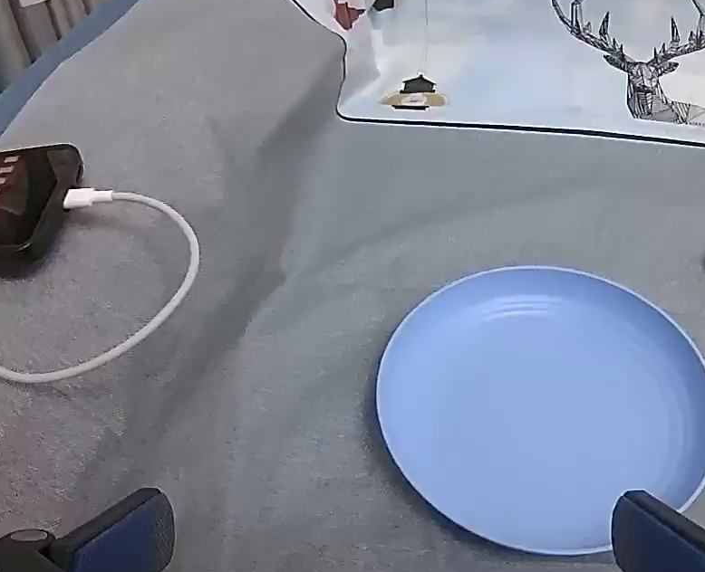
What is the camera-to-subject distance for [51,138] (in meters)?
0.33

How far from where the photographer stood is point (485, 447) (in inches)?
14.13

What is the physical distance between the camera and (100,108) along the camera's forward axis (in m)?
0.35

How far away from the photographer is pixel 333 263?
0.48 m

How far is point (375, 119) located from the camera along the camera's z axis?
23.74 inches

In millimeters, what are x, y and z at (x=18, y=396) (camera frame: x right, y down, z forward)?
(-132, 41, 239)

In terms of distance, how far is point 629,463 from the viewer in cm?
34.1

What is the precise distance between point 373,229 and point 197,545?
26.9 centimetres

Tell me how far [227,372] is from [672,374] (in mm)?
267

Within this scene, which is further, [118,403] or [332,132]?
[332,132]

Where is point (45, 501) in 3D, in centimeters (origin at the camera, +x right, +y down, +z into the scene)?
(-12.0, 8.1, 23.2)

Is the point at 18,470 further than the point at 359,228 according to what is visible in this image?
No

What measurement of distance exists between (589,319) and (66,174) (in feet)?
1.04

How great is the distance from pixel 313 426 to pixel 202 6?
30.2 cm

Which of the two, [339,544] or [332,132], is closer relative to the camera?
[339,544]

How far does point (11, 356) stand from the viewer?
246mm

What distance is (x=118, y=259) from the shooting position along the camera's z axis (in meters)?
0.29
